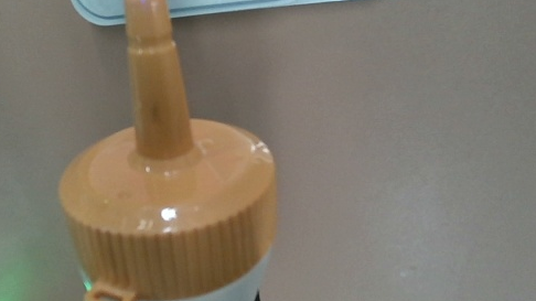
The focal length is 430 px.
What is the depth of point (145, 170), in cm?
8.5
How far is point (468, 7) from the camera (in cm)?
25.5
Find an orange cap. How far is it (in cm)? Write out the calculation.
Position in the image: (169, 201)
Endpoints: (125, 7), (194, 295)
Size in pixels = sqrt((194 - 125)^2 + (295 - 7)^2) = 296 px
Actual size: about 5.6 cm
Distance = focal length * actual size / size in pixels = 430 * 5.6 / 296 = 8.1 cm
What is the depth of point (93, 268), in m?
0.081
